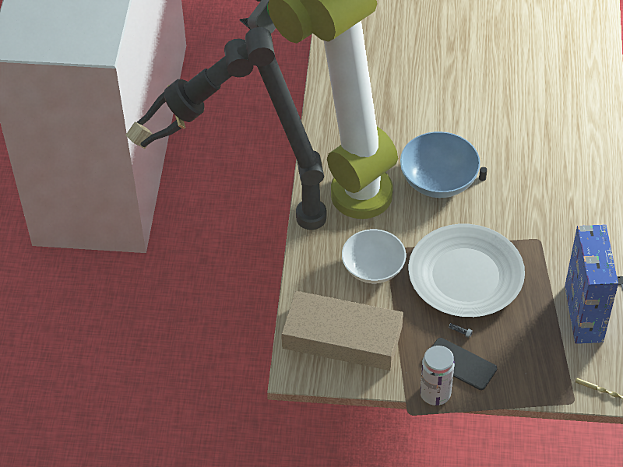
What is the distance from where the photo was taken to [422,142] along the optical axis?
3482 mm

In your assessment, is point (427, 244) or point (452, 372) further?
point (427, 244)

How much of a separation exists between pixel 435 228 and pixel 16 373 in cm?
121.7

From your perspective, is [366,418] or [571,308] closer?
[571,308]

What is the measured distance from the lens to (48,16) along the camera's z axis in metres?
3.67

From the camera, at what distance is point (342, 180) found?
3343 mm

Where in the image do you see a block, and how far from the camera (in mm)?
[138,134], 3083 mm

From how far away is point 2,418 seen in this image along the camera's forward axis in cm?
381.9

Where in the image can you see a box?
(591, 283)

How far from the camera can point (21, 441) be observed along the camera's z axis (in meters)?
3.78

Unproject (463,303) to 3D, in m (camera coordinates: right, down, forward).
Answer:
(0.327, 0.150, 3.250)

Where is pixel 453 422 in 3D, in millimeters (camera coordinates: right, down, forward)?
(356, 474, 3796)

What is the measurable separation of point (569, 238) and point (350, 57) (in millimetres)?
671

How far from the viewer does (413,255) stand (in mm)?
3309

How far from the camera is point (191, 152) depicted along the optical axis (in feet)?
14.29

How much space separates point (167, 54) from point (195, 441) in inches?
45.34

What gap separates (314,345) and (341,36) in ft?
2.10

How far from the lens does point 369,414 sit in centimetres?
381.3

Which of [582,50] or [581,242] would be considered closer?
[581,242]
